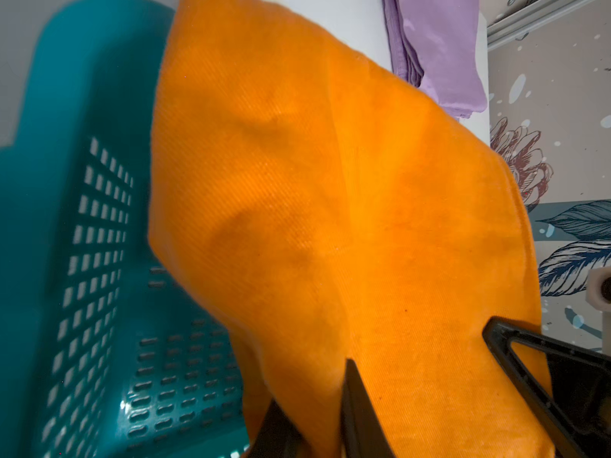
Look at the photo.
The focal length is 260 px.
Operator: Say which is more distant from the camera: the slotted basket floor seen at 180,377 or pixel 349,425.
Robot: The slotted basket floor seen at 180,377
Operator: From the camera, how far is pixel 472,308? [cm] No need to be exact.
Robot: 17 centimetres
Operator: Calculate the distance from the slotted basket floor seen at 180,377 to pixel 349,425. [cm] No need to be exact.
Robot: 18 centimetres
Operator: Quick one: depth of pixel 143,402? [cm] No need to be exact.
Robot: 18 centimetres
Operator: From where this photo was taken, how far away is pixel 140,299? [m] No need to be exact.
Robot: 0.18 metres
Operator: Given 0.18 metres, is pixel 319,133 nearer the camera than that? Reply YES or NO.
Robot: YES
